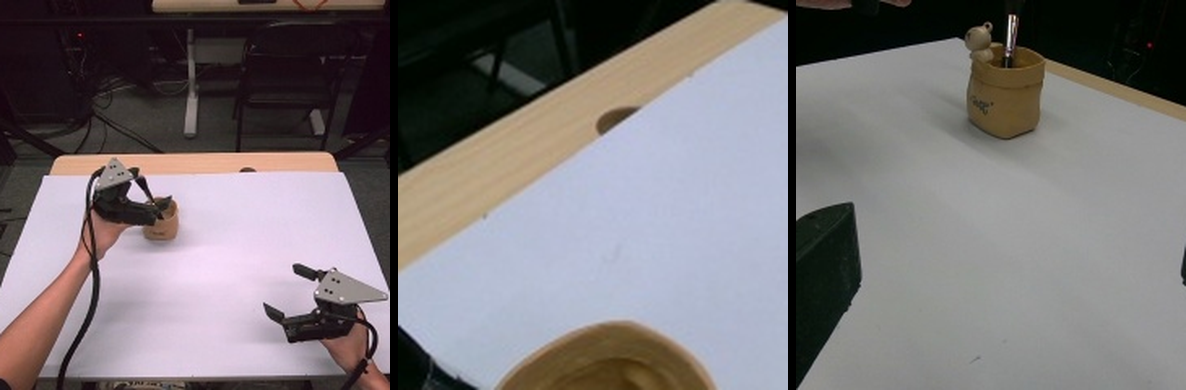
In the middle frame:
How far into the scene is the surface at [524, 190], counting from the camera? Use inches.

15

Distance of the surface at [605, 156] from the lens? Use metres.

0.39

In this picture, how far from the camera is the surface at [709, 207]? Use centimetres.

35

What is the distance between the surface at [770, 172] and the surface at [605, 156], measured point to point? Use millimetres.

109

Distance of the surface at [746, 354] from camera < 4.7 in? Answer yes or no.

no

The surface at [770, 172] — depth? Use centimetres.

37

